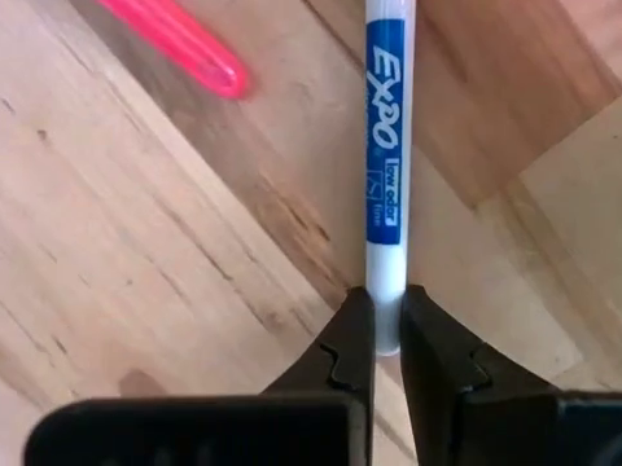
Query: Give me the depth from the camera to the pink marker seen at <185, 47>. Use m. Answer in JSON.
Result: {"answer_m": 0.090}
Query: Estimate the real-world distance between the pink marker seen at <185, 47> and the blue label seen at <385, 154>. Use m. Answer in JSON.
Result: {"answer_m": 0.048}
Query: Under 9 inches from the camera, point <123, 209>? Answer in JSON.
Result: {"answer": true}
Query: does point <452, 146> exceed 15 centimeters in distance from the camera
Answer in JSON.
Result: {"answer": false}
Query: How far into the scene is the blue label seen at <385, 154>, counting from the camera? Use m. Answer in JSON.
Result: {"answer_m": 0.084}
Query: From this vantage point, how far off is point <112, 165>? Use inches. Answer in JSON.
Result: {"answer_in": 4.1}
